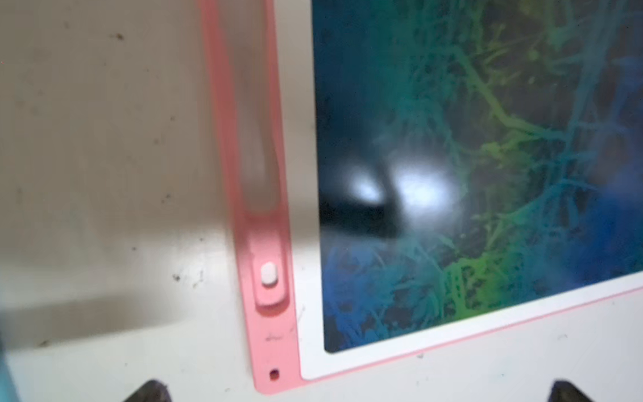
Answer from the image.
In this image, the depth of the surface at (152, 342) is roughly 12.1 cm.
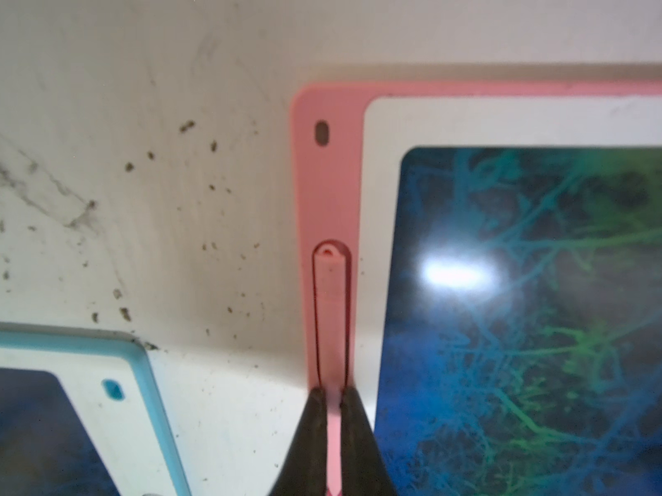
In this image, the depth of the surface at (392, 230) is roughly 6.9 cm.
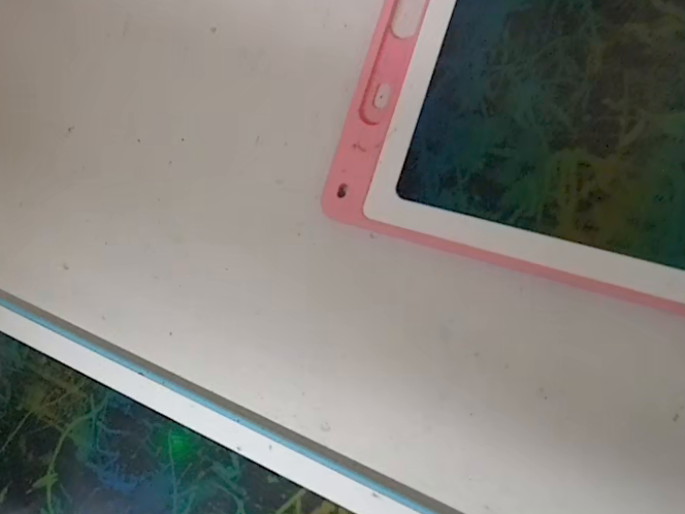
In this image, the depth of the surface at (590, 113) is roughly 25.1 cm.
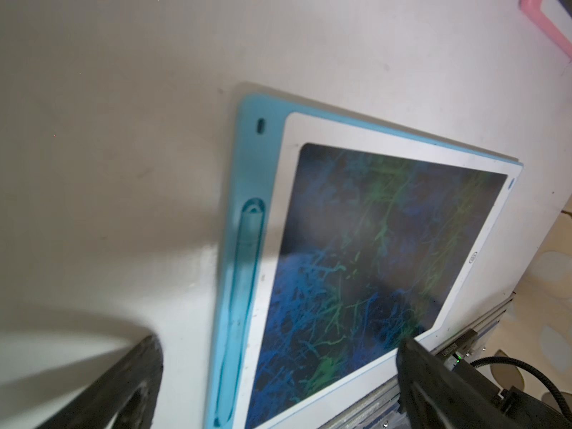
In this image, the depth of the surface at (513, 269) is roughly 41.4 cm.
